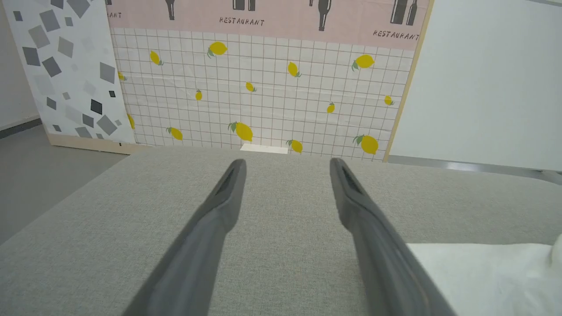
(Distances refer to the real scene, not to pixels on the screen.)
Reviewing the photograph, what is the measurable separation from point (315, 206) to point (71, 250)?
329 mm

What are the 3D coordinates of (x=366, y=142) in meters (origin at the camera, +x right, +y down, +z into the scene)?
(0.404, -0.034, 1.004)

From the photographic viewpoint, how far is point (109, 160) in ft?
3.74

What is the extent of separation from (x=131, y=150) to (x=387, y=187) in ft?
4.16

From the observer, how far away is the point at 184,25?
0.85 m

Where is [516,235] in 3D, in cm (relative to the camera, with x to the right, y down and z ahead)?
(36.0, 13.1, 30.4)

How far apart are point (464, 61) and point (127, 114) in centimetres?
164.0

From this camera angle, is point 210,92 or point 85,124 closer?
point 210,92

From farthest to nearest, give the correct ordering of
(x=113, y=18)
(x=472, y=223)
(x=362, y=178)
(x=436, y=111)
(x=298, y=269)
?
(x=436, y=111) > (x=113, y=18) > (x=362, y=178) > (x=472, y=223) > (x=298, y=269)

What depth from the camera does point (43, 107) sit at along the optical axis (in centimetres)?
108.9

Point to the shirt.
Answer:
[483, 277]

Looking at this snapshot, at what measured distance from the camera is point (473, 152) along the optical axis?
1145 millimetres

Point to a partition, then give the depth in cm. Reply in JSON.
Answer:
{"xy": [263, 88], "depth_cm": 93.7}

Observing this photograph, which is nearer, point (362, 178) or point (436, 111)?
point (362, 178)

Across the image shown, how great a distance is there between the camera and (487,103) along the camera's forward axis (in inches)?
40.47

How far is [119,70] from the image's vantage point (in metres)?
0.96

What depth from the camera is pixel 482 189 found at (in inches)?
16.45

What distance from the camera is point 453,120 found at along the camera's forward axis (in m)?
1.08

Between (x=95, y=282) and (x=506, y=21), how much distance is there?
1.53 m
